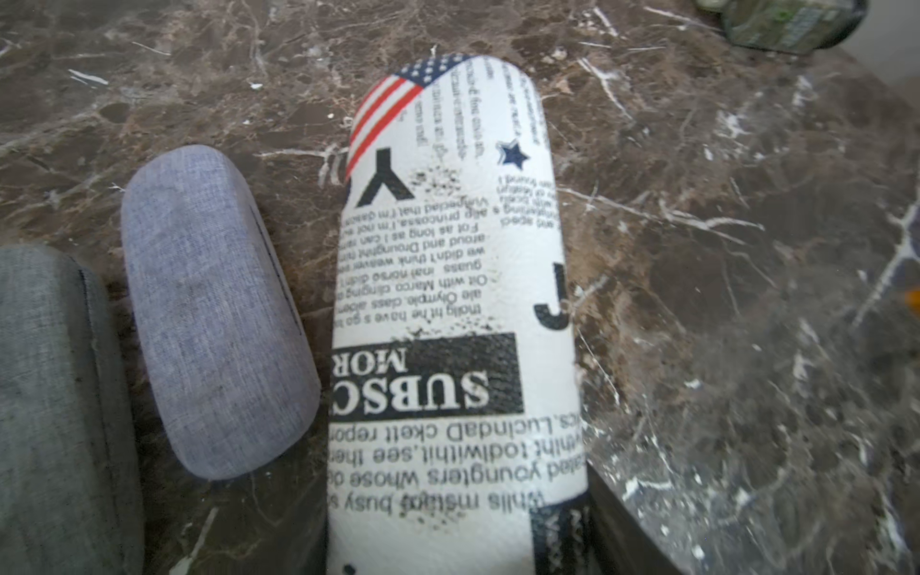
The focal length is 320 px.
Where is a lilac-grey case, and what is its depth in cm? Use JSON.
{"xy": [213, 309], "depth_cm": 14.2}
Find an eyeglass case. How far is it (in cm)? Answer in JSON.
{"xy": [449, 299], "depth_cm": 7.4}
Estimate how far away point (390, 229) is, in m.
0.081
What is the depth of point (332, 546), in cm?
6.3
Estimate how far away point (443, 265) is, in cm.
7.6
